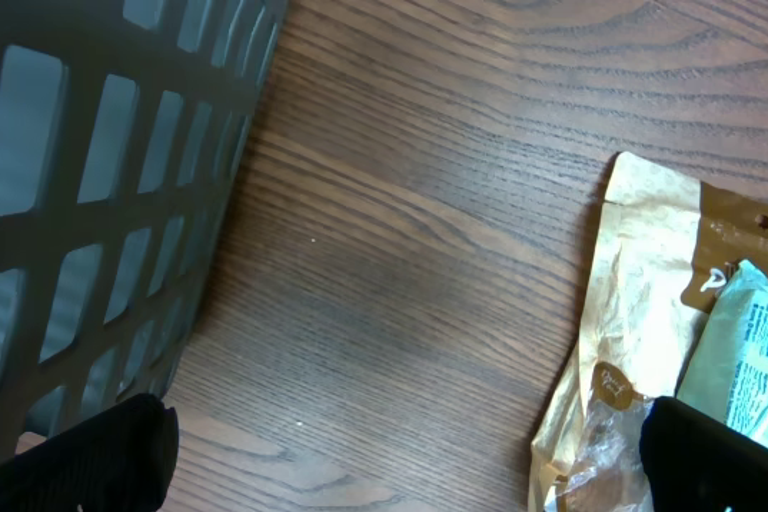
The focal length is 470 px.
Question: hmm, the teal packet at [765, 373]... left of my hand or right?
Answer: right

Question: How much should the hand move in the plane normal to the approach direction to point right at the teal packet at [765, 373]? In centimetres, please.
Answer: right 15.6, down 5.5

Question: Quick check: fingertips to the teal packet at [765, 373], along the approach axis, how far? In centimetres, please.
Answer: 8.0

